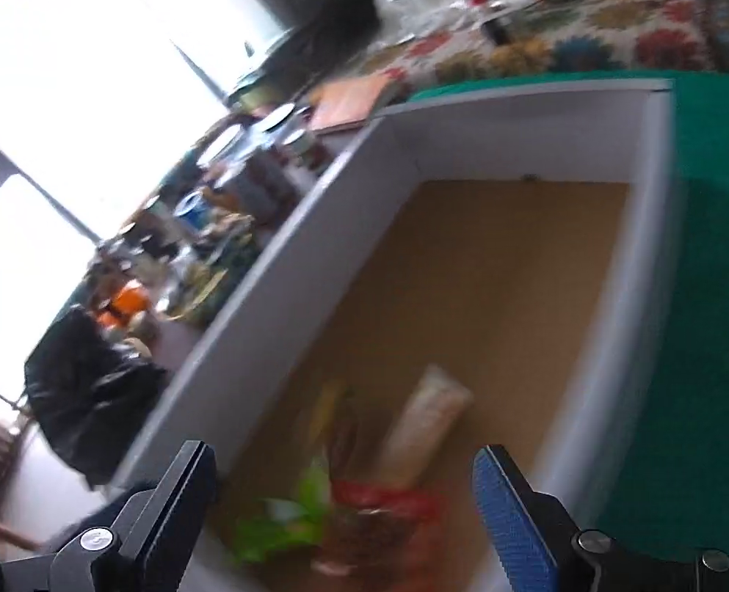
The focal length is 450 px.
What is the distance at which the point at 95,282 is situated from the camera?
1.10 m

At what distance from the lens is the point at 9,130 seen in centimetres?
200.1

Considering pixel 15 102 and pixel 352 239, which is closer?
pixel 352 239

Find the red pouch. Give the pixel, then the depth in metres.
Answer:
[374, 572], 0.254 metres

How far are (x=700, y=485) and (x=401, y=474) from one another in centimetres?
19.8

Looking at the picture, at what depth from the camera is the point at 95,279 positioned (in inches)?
43.38

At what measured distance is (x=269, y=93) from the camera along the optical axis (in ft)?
4.71

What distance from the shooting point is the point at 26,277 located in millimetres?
2241

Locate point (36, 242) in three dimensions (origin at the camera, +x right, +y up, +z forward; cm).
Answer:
(-203.2, 37.7, 226.3)

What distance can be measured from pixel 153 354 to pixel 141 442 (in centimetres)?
49.6

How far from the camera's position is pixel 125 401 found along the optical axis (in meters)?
0.56

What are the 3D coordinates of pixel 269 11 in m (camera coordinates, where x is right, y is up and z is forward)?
(-0.343, 1.104, 1.460)

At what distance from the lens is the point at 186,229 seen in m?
0.93

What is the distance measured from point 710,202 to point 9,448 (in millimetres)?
3068

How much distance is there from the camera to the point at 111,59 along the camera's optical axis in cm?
236.1

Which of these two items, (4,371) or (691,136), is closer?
(691,136)

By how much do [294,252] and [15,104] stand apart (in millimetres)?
2856

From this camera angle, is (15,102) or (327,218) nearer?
(327,218)
